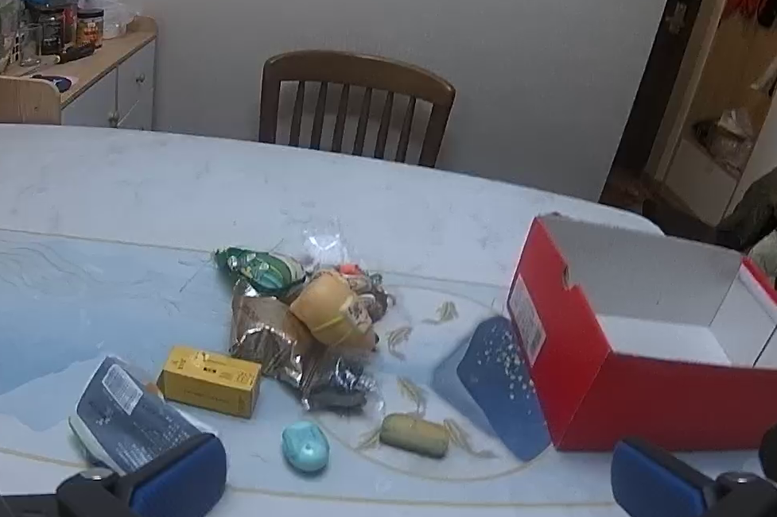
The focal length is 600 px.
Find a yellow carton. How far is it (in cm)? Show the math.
Pixel: (216, 382)
Edges: (202, 407), (215, 353)
Size in the image = √((215 - 202)² + (407 - 353)²) = 56 px
True size ≈ 4.1 cm
Depth = focal length · true size / size in the image = 600 · 4.1 / 56 = 43.9 cm
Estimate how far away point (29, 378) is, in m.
0.395
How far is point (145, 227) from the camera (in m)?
0.604
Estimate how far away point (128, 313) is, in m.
0.488
